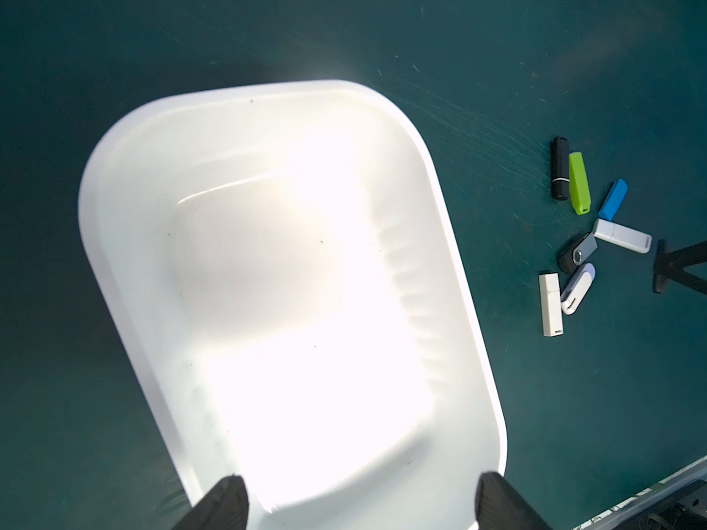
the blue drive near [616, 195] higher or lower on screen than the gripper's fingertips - higher
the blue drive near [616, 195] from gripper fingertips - 39.9 cm
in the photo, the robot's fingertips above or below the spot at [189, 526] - above
